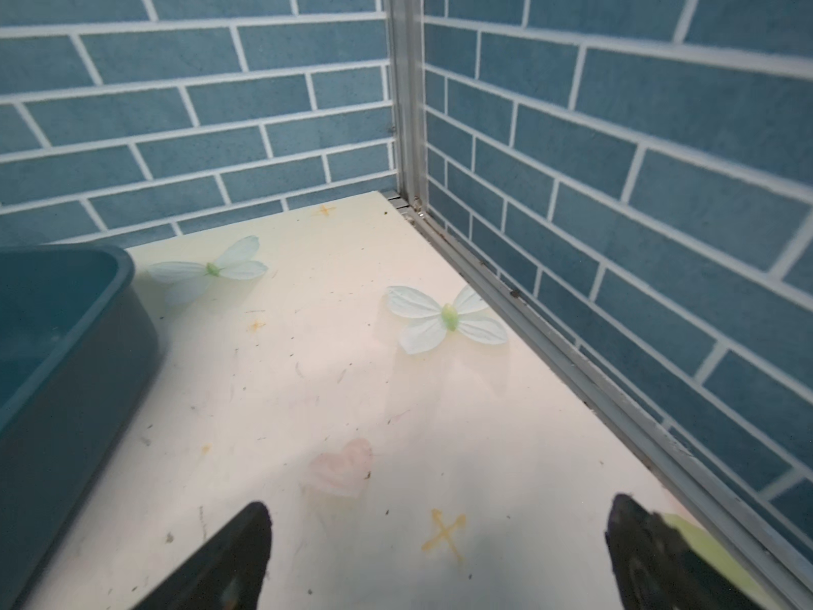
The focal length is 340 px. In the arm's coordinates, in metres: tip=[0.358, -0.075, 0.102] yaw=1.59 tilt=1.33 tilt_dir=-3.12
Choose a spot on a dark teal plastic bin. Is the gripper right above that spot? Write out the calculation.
Dark teal plastic bin: at (47, 337)
Where the gripper would land: (435, 606)
Offset right in the picture: about -0.285 m
Offset up in the picture: about 0.150 m
Picture right, in the arm's axes = (cos(yaw), sin(yaw)) = (cos(1.59), sin(1.59)) = (-0.019, 1.000)
Picture up, in the arm's axes = (-sin(yaw), cos(yaw)) = (-1.000, -0.019)
Move = offset right * picture right + offset up * picture up = -0.285 * (-0.019, 1.000) + 0.150 * (-1.000, -0.019) = (-0.145, -0.288) m
Goal = tip + move = (0.358, -0.075) + (-0.145, -0.288) = (0.213, -0.363) m
Length of the move = sqrt((-0.145)^2 + (-0.288)^2) = 0.322 m
Lined up (within 0.02 m)? 0.322 >= 0.02, so no
